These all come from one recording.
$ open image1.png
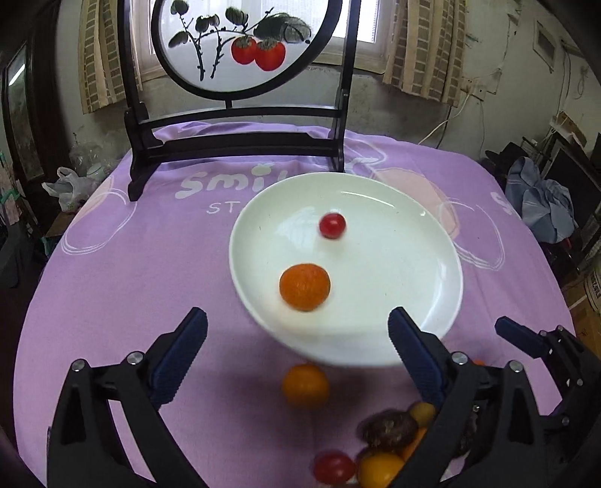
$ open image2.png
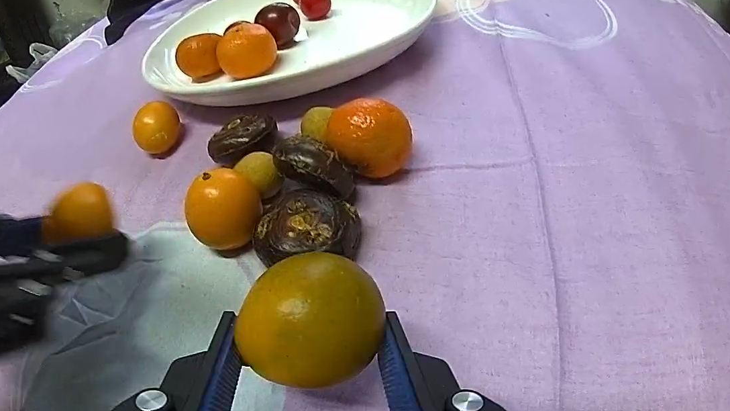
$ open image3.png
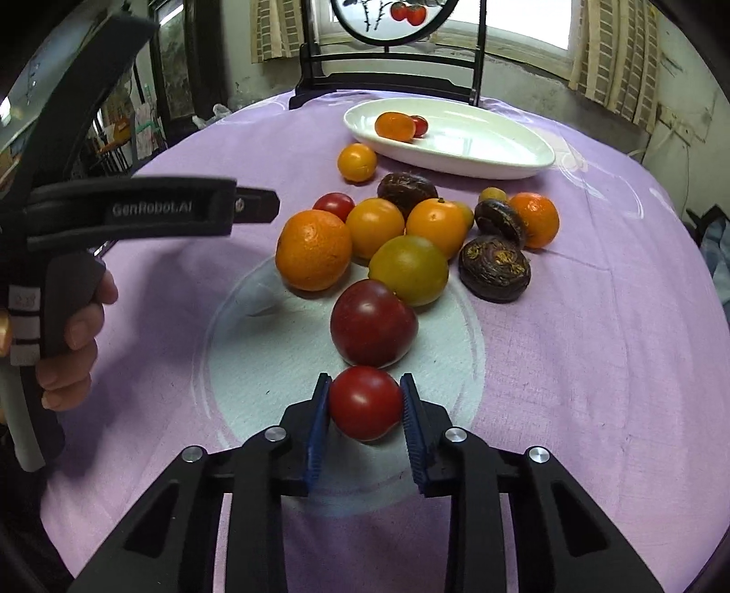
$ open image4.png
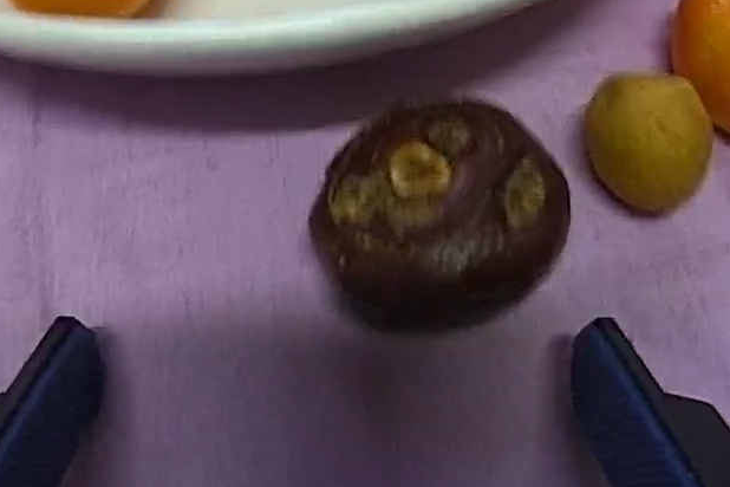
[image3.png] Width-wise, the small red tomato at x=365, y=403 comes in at 2.9 centimetres.
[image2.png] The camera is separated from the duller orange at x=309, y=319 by 9.8 centimetres.
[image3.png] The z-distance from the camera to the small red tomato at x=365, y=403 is 9.9 centimetres.
